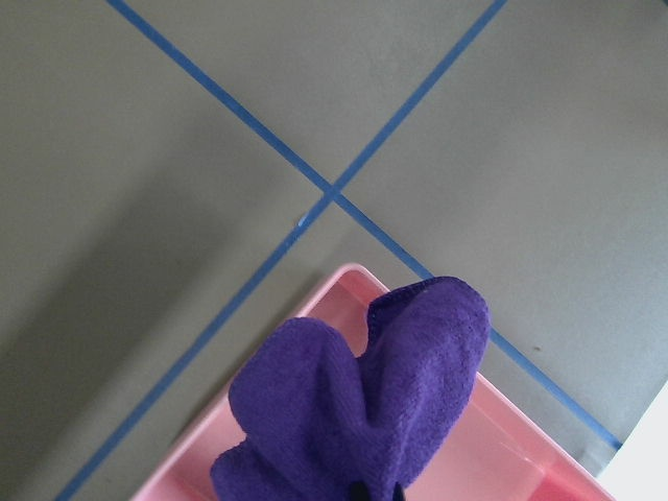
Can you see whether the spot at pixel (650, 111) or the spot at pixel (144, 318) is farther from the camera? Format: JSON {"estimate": "spot at pixel (650, 111)"}
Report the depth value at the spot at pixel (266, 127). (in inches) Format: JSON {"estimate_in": 17.5}
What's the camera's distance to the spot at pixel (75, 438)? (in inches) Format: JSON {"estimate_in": 16.2}
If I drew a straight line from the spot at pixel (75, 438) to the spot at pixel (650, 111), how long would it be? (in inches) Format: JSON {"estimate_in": 25.6}
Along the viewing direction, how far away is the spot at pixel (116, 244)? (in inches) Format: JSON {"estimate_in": 16.6}
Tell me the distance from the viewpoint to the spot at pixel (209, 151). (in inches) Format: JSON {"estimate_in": 17.2}
